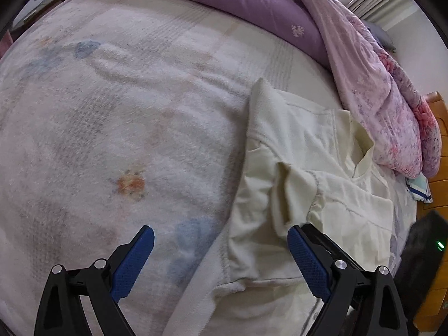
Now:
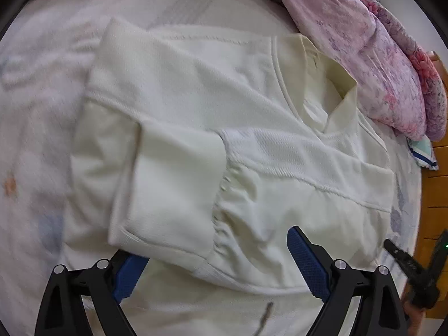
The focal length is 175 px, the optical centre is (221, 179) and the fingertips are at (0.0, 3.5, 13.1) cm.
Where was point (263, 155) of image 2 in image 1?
[328, 187]
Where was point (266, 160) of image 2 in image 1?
[328, 190]
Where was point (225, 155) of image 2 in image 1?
[316, 186]
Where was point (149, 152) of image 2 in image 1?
[291, 182]
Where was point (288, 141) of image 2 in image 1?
[337, 180]
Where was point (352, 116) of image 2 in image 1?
[368, 167]
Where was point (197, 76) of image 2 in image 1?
[304, 140]
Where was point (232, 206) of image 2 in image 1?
[316, 213]
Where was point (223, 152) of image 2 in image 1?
[315, 185]
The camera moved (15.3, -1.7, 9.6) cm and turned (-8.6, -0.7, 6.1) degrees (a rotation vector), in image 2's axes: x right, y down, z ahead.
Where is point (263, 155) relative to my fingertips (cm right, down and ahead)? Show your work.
Match in image 1: (328, 187)
Lens distortion: too large to triangulate
Estimated depth ≈ 15.2 cm
Right of the camera ≈ 3.8 cm
Down from the camera ≈ -2.2 cm
From the fingertips = (right, down, depth) − fingertips = (3.8, -2.2, 15.2) − (0.0, 3.5, 13.1) = (3.8, -5.7, 2.1) cm
Between the fingers? no
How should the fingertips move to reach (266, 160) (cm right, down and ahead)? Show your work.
Match in image 1: (328, 190)
Lens distortion: too large to triangulate
Estimated depth ≈ 15.2 cm
Right of the camera = (x − centre x) × depth / focal length = (266 − 221) × 15.2 / 175 = 3.9 cm
Down from the camera = (y − centre y) × depth / focal length = (160 − 179) × 15.2 / 175 = -1.7 cm
From the fingertips = (right, down, depth) − fingertips = (3.9, -1.7, 15.2) − (0.0, 3.5, 13.1) = (3.9, -5.2, 2.1) cm
Between the fingers? no
